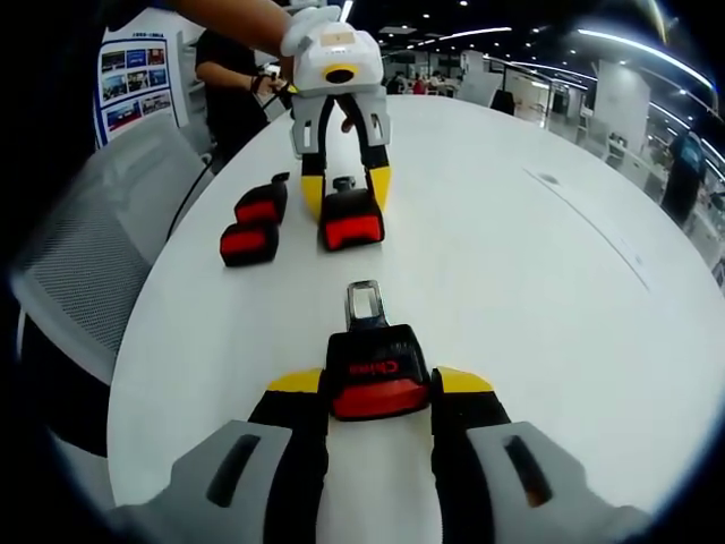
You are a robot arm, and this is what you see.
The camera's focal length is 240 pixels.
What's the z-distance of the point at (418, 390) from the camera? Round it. 10 centimeters.
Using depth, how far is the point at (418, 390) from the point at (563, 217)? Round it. I get 29 centimeters.
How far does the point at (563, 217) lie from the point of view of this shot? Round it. 23 centimeters.
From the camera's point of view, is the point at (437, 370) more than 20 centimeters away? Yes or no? no
